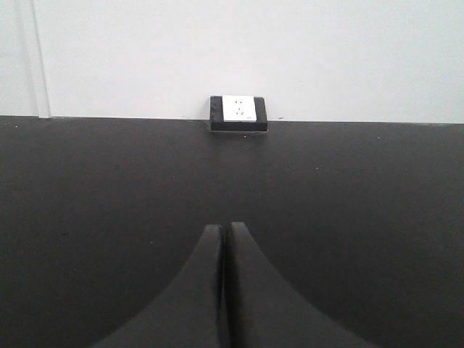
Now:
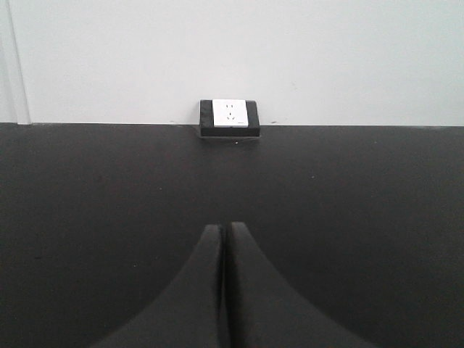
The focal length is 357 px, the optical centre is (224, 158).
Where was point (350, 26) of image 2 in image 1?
[355, 26]
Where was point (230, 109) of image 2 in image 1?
[239, 104]
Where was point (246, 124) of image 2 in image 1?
[254, 119]
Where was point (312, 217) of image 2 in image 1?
[315, 205]
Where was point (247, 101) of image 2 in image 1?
[255, 98]
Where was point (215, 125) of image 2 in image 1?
[225, 119]
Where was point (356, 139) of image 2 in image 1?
[360, 135]
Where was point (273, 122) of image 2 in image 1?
[280, 118]
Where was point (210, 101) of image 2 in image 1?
[220, 97]
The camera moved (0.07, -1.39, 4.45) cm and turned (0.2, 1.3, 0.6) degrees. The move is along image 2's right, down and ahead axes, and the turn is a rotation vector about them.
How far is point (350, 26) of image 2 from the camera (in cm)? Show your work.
Match in image 1: (355, 26)
Lens distortion: small
Corrected for the turn = (355, 26) rotated by (-0.2, -1.3, -0.6) degrees = (344, 27)
Parallax in x = 344 - 350 = -6 px, too small to triangulate
Depth ≈ 87.6 cm
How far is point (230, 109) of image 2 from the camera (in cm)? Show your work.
Match in image 1: (239, 104)
Lens distortion: small
Corrected for the turn = (239, 104) rotated by (-0.2, -1.3, -0.6) degrees = (230, 105)
Parallax in y = 105 - 109 = -4 px, too small to triangulate
Depth ≈ 89.4 cm
